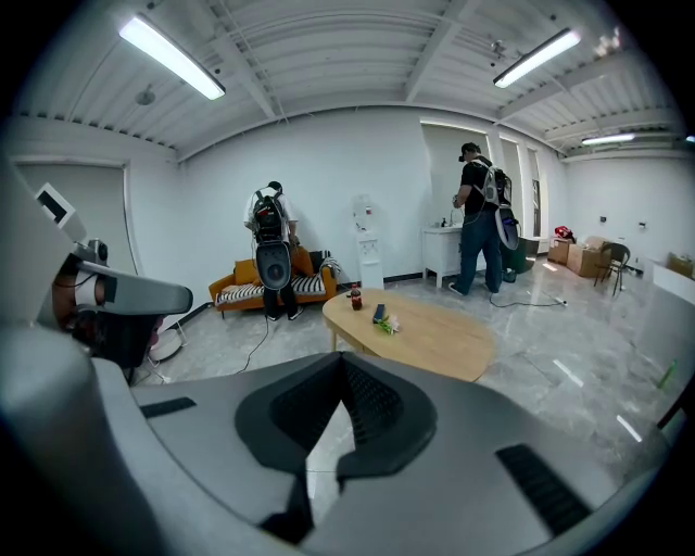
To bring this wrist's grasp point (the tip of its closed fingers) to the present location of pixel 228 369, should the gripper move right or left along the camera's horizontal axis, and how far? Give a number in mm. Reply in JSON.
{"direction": "left", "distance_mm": 1010}

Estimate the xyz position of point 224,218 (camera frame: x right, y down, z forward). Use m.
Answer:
(-1.965, -0.899, 2.216)

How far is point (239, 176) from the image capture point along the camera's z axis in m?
2.060

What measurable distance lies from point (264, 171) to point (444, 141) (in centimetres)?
289.3

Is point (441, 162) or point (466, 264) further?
point (441, 162)

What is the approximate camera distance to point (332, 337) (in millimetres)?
1180

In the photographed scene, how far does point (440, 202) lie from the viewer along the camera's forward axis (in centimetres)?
224.1

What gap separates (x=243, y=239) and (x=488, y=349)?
2.976 meters

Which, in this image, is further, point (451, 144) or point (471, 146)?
point (451, 144)

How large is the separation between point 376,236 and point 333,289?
87.1cm

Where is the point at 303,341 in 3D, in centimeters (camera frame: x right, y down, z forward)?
(-40.0, 63.2, 145.2)

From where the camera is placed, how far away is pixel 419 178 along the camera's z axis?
2.139 metres

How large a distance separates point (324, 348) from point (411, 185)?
2.422m

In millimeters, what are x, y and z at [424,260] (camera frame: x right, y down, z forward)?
(1232, -228, 2439)

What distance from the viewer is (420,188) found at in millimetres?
2180

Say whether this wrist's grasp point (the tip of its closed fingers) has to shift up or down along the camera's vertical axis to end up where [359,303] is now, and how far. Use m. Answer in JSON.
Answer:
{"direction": "down", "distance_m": 0.124}

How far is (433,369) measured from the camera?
49.9 cm

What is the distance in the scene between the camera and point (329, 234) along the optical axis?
2354 mm

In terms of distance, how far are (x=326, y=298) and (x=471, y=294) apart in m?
1.810

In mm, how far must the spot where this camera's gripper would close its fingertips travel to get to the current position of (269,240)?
1633

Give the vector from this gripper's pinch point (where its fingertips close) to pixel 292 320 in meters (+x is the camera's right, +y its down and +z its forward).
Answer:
(-0.622, 0.495, 1.735)

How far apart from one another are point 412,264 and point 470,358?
2141 millimetres

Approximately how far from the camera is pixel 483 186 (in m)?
1.210

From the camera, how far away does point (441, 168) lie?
2.112 m

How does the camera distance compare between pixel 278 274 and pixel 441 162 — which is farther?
pixel 441 162
